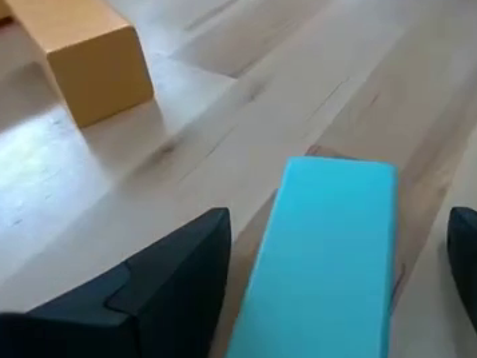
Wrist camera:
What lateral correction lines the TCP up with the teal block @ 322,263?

left: 0.6 cm

